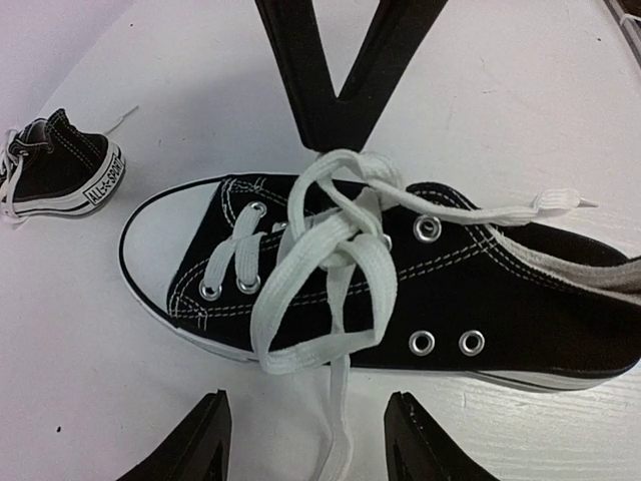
Q1. Is the shoe located at (x=58, y=170) positioned less than 19cm from the arm's fingertips? True or false?
A1. False.

Q2. Would the gripper still be short of the heel label after advancing 30cm in the direction it points? True or false?
A2. False.

Q3. Vertical offset of the heel label w.r.t. gripper axis, gripper frame.
A3. Up by 2.4cm.

Q4. The heel label sits on which side of the fingers, left or right?
A4. Left.

